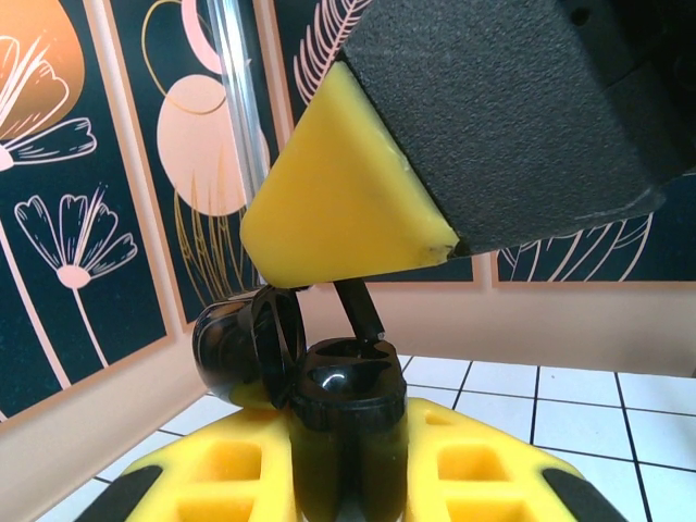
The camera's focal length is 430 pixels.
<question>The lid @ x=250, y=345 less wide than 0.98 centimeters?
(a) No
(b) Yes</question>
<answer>(a) No</answer>
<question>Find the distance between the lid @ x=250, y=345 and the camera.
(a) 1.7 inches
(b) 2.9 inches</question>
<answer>(b) 2.9 inches</answer>
